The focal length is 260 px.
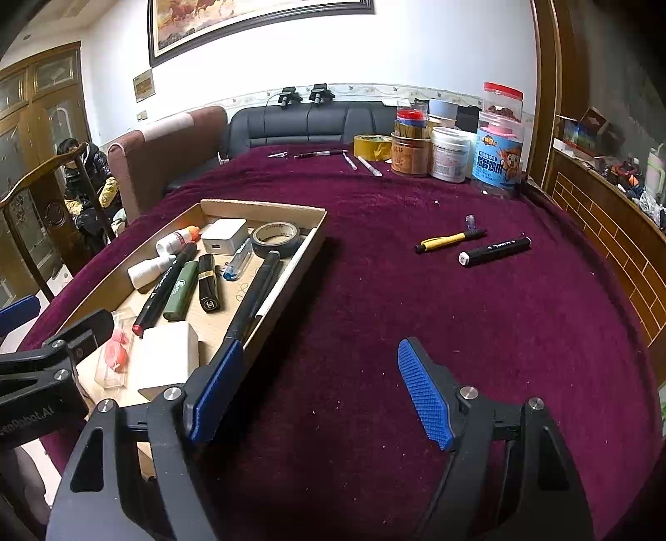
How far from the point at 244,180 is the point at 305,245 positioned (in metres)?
0.327

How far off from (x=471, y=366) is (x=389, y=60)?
175.1cm

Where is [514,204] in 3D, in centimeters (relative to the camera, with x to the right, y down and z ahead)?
(37.2, -13.1, 37.4)

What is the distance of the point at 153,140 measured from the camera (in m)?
1.039

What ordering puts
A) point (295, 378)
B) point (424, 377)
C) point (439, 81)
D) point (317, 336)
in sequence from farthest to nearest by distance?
1. point (439, 81)
2. point (317, 336)
3. point (295, 378)
4. point (424, 377)

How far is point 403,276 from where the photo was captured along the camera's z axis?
250 millimetres

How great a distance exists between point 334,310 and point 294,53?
1818mm

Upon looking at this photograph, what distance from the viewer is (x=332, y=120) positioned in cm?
130.8

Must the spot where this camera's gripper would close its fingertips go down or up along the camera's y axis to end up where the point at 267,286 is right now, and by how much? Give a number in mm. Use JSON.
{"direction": "up", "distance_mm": 24}

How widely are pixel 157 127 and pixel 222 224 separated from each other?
1.318m

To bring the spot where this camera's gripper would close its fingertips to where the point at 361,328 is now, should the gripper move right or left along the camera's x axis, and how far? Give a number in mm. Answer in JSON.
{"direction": "right", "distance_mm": 33}

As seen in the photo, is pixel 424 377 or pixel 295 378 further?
pixel 295 378

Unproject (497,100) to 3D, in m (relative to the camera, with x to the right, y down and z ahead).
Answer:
(0.326, -0.317, 0.302)

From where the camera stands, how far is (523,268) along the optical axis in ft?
0.808

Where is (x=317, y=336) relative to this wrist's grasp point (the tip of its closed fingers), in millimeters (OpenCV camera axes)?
(-2, 14, 72)

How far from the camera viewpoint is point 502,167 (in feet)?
1.165

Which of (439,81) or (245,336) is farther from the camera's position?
(439,81)

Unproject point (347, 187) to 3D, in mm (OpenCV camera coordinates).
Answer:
(49, -148, 428)

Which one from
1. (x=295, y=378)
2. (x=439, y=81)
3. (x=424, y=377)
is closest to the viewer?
(x=424, y=377)

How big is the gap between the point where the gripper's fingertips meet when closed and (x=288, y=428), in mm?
69

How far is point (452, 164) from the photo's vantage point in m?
0.425

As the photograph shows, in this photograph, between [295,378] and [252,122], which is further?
[252,122]

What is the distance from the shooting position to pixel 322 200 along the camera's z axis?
0.389m

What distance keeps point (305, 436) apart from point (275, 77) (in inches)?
75.88

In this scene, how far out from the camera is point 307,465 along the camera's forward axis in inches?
4.90

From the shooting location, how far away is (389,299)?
227mm

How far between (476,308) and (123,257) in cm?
45.6
